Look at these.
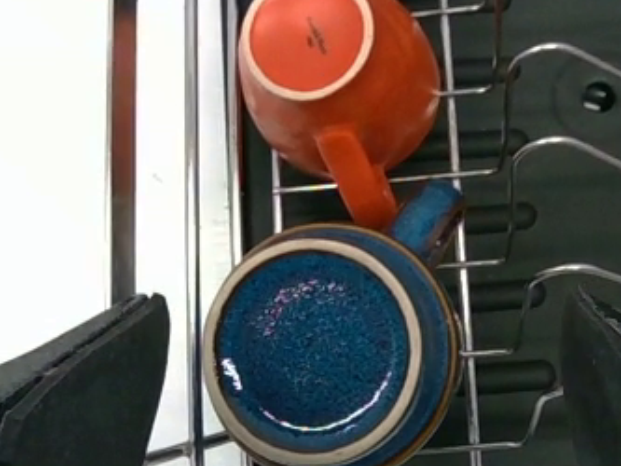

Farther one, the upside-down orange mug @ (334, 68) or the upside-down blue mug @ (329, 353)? The upside-down orange mug
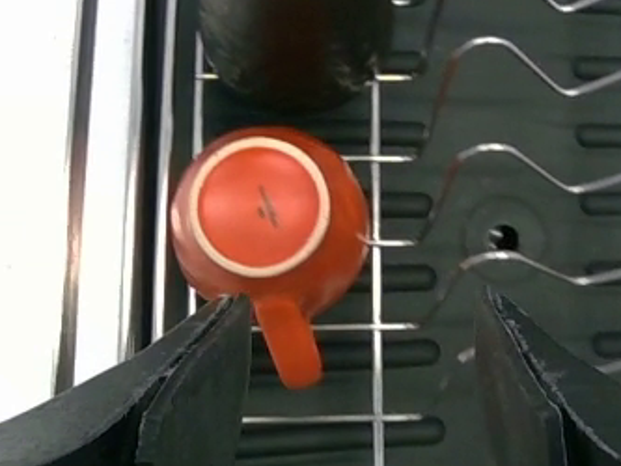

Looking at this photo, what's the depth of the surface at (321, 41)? 21.7 centimetres
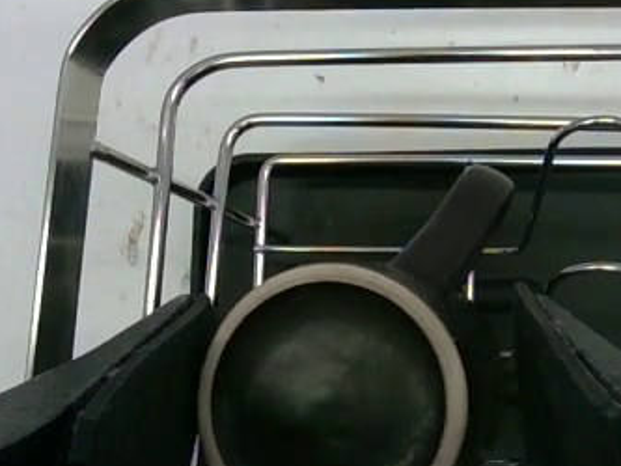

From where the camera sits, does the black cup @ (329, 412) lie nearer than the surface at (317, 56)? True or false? True
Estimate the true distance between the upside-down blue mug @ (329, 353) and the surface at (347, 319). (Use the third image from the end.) 0.8 centimetres
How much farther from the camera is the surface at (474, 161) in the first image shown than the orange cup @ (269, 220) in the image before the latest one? 7.6 centimetres
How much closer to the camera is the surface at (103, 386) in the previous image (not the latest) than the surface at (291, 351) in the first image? 5.7 centimetres
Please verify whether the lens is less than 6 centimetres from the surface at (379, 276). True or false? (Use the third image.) False
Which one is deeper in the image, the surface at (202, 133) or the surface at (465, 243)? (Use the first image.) The surface at (202, 133)
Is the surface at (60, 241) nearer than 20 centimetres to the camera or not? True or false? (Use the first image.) False
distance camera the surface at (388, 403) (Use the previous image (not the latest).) 27.3 centimetres
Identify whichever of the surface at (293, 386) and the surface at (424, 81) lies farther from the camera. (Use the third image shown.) The surface at (424, 81)
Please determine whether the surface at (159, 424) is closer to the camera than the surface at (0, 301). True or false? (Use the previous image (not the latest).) True
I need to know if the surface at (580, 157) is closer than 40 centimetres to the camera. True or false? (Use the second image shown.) True
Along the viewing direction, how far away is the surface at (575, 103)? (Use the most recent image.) 25.5 centimetres
